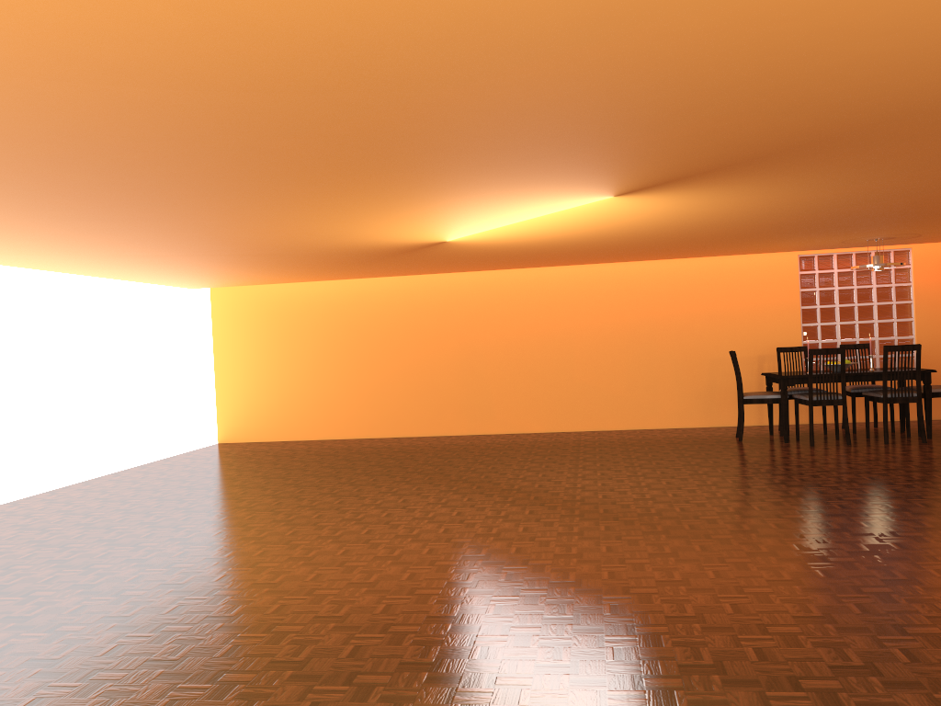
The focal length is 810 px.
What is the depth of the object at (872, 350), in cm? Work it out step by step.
Edge pixels: (872, 333), (874, 368)
Actual size: about 30.3 cm
Size in pixels = sqrt((874 - 872)^2 + (368 - 333)^2) = 35 px
Distance = focal length * actual size / size in pixels = 810 * 30.3 / 35 = 701.2 cm
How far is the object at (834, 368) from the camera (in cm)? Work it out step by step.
Edge pixels: (817, 369), (863, 369)
Actual size: about 40.3 cm
Size in pixels = 863 - 817 = 46 px
Distance = focal length * actual size / size in pixels = 810 * 40.3 / 46 = 709.6 cm
